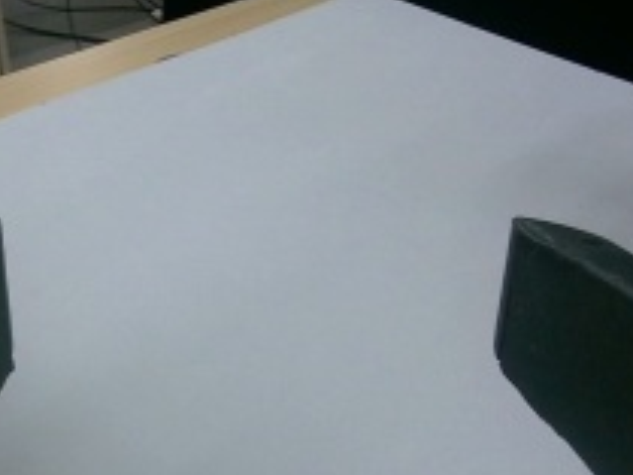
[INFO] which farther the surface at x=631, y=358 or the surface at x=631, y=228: The surface at x=631, y=228.
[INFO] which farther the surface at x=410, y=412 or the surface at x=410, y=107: The surface at x=410, y=107.
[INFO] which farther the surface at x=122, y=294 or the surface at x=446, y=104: The surface at x=446, y=104.
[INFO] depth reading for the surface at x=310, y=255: 37.8 centimetres.
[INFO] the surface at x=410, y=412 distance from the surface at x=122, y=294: 15.1 centimetres.
